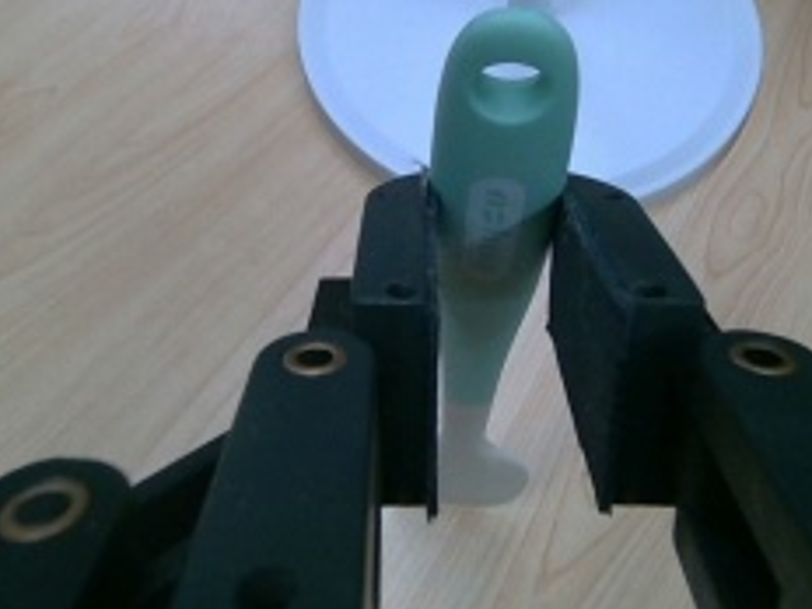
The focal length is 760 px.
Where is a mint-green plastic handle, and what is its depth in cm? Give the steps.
Pixel: (505, 96)
Edge pixels: (440, 199), (551, 213)
Apparent size = √((551 − 440)² + (213 − 199)²) = 112 px
True size ≈ 1.5 cm
Distance from the camera = focal length × true size / apparent size = 760 × 1.5 / 112 = 10.2 cm
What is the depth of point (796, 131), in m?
0.325
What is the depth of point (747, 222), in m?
0.304
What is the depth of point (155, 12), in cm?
36.6
